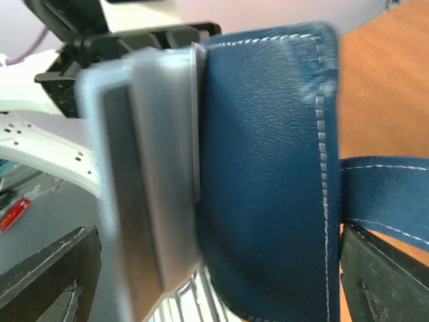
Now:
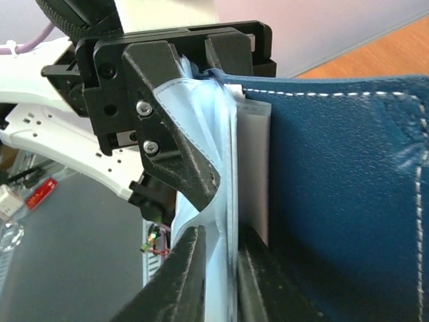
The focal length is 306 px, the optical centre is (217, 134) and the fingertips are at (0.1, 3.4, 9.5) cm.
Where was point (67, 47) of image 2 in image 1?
[55, 59]
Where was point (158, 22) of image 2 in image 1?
[136, 24]
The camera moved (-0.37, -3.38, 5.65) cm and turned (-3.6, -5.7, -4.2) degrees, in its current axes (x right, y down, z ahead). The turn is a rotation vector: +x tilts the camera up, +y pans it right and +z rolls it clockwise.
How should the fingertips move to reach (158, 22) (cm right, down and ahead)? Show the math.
In image 1: (136, 24)
Lens distortion: too large to triangulate
Estimated depth ≈ 14.9 cm
Right of the camera = (x - centre x) * depth / focal length = (158 - 217) * 14.9 / 306 = -2.9 cm
Down from the camera = (y - centre y) * depth / focal length = (22 - 134) * 14.9 / 306 = -5.5 cm
From the fingertips = (right, down, depth) - fingertips = (-2.9, -5.5, 14.9) - (0.1, 3.4, 9.5) = (-3.0, -8.9, 5.4) cm
Would closing now pinch that exact spot? no
